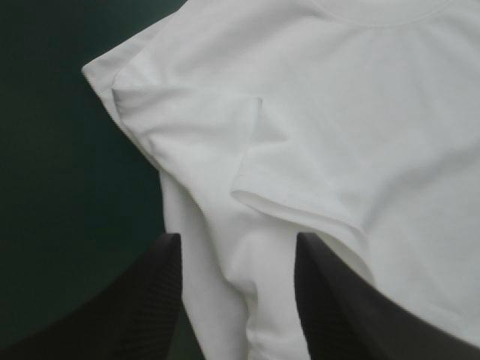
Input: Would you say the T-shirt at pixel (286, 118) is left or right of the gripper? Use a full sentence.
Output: The lateral correction needed for the T-shirt at pixel (286, 118) is to the right.
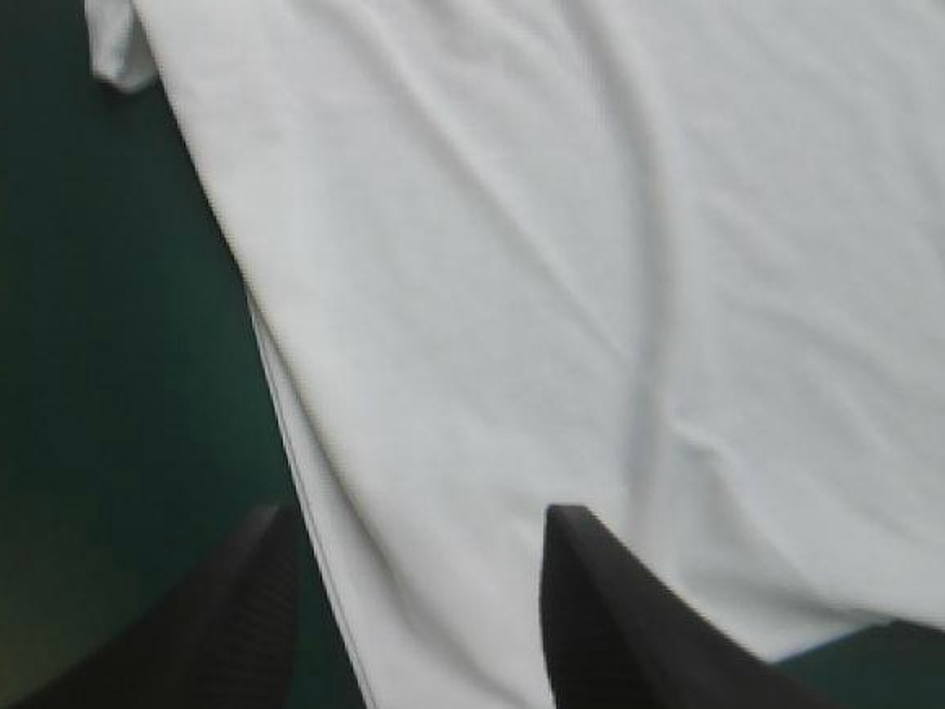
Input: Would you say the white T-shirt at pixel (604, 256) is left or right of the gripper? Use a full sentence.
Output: The lateral correction needed for the white T-shirt at pixel (604, 256) is to the right.
